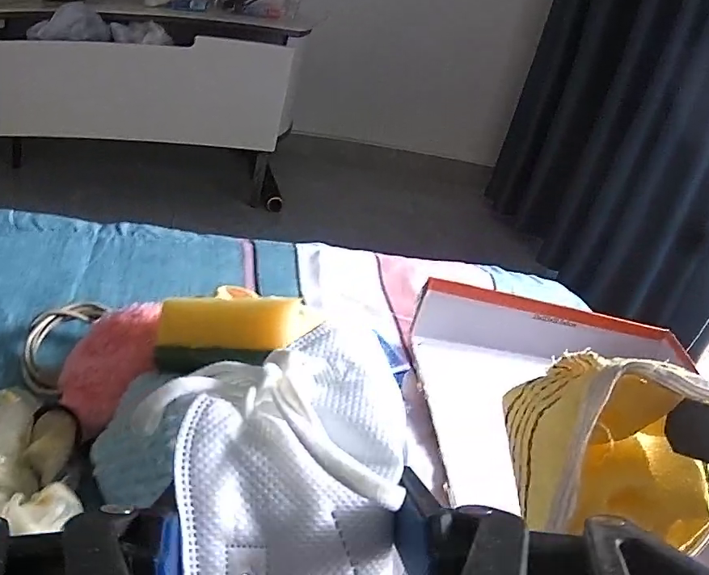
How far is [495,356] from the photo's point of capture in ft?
1.378

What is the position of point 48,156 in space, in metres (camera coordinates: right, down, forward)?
(-0.745, -0.342, 1.337)

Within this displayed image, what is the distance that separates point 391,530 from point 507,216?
5.191ft

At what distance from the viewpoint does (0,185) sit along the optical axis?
118.1 cm

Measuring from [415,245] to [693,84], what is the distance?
727 millimetres

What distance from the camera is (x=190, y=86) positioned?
107.8cm

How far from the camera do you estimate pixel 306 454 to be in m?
0.130

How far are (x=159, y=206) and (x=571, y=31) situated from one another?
43.14 inches

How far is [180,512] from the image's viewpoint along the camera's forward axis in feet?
0.390

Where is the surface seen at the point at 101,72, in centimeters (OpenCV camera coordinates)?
(-45.9, -41.2, 100.5)

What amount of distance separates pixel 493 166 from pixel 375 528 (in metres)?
1.785

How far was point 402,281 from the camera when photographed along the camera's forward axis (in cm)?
47.4

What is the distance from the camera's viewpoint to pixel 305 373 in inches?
5.62

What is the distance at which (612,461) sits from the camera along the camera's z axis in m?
0.233

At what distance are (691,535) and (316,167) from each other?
1.483 metres

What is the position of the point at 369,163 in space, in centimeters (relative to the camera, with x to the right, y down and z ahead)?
(4.5, -35.5, 170.8)

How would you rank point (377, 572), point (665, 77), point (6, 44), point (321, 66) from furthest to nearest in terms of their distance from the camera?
point (321, 66), point (665, 77), point (6, 44), point (377, 572)

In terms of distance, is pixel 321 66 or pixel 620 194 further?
pixel 321 66

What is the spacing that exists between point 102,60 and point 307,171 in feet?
2.264

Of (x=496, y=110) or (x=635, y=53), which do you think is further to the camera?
(x=496, y=110)

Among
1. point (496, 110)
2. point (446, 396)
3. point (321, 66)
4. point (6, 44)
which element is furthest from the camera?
point (496, 110)

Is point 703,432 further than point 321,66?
No

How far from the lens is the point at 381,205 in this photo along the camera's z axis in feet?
5.021
